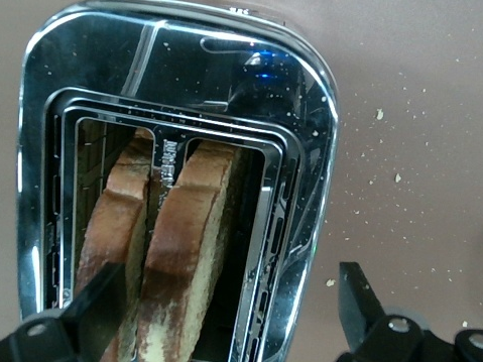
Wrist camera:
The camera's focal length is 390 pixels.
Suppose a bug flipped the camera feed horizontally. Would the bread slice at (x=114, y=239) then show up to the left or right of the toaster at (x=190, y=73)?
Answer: right
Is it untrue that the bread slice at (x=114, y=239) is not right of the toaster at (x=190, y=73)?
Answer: no
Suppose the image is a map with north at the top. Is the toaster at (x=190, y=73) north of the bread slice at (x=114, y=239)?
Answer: yes
